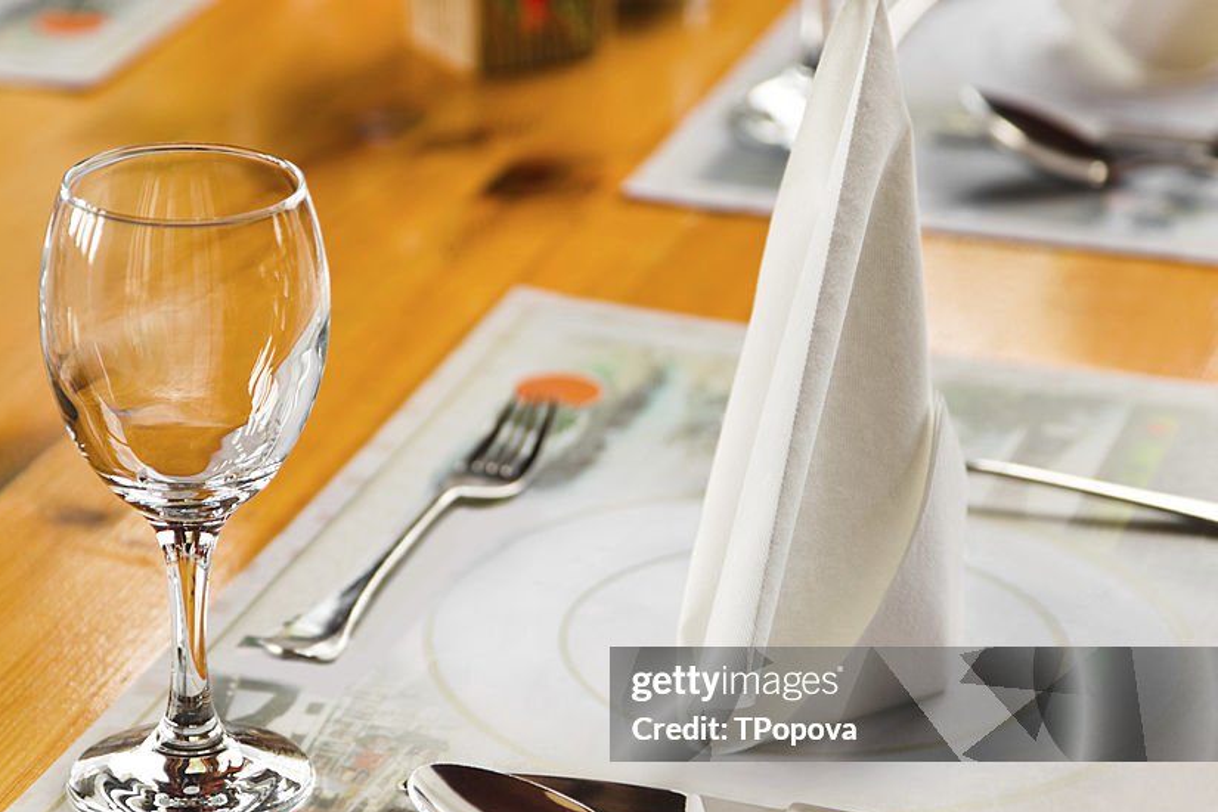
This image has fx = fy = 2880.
<question>Tell me the distance between the camera and the wine glass near 186,434. In millimetres, please.</question>
<answer>Close to 666 mm.</answer>
